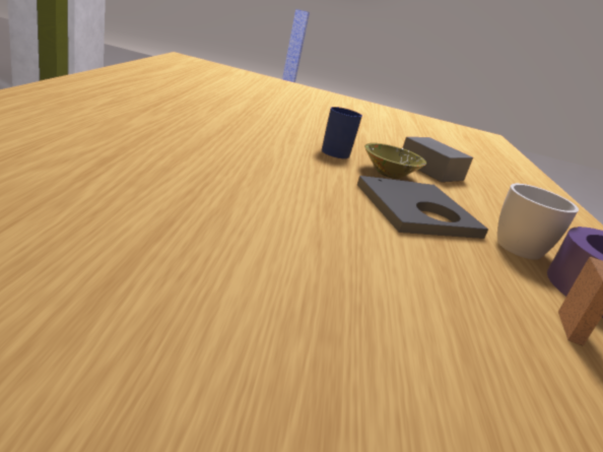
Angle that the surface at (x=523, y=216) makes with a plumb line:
3°
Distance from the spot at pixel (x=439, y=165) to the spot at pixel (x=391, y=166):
4.1 inches
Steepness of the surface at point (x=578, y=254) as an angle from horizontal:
89°
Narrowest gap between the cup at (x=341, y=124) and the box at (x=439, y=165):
3.6 inches
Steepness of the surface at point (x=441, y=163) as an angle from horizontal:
90°
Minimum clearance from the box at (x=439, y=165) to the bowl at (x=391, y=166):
1.2 inches
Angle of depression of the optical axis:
26°
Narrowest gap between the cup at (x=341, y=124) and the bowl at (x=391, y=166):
0.8 inches
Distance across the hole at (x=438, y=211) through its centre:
2.1 inches
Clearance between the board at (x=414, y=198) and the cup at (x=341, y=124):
3.8 inches
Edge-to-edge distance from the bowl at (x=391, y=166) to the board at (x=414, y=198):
0.8 inches
